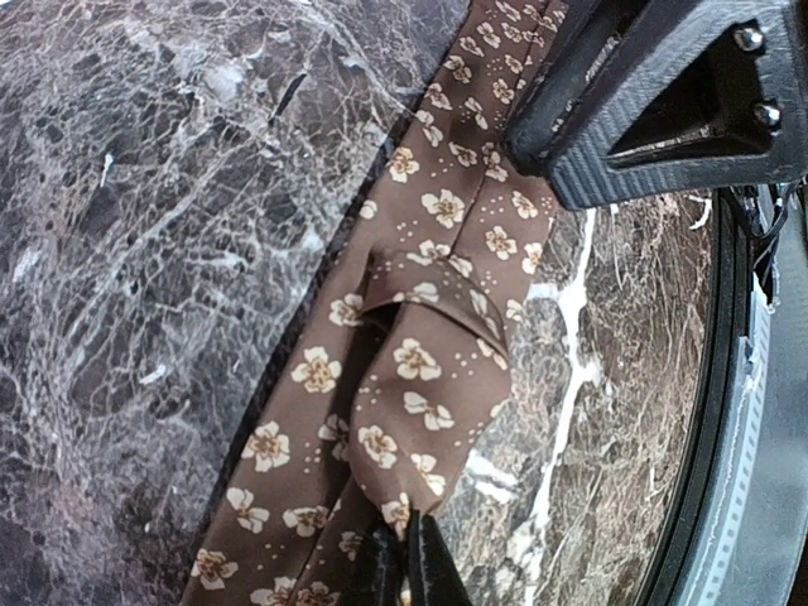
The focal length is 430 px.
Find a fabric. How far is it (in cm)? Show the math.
Position in the image: (394, 381)
Edge pixels: (326, 282), (508, 369)
Apparent size = √((508 − 326)² + (369 − 282)²) = 202 px
Physical size ≈ 4.8 cm
Distance = focal length × physical size / apparent size = 430 × 4.8 / 202 = 10.2 cm
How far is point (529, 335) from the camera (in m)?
0.134
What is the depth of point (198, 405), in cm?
8.8
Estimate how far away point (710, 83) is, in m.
0.085
